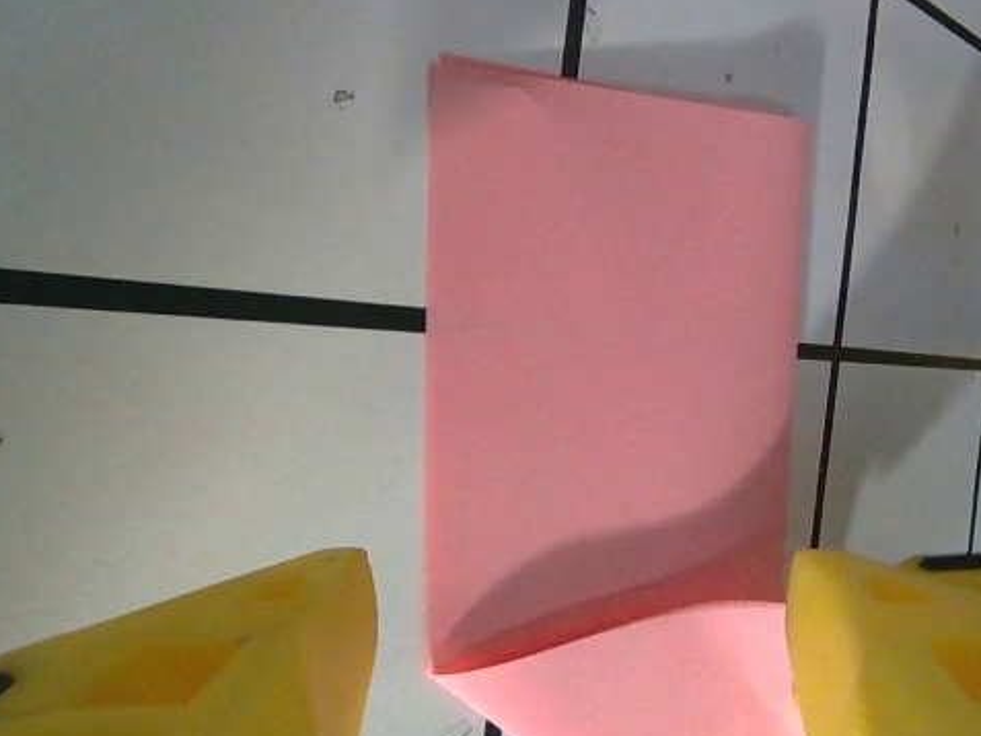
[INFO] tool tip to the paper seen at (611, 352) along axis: 6.6 cm.
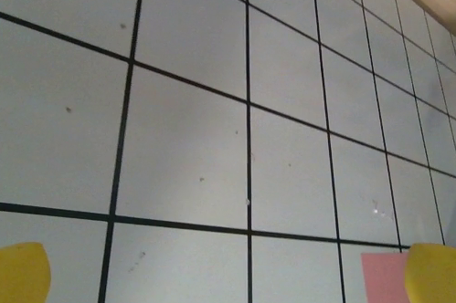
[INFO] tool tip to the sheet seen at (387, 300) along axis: 15.2 cm.
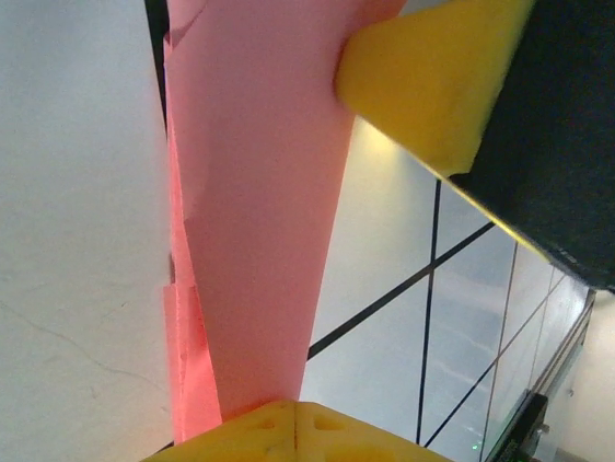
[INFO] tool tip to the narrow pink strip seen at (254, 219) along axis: 1.5 cm.
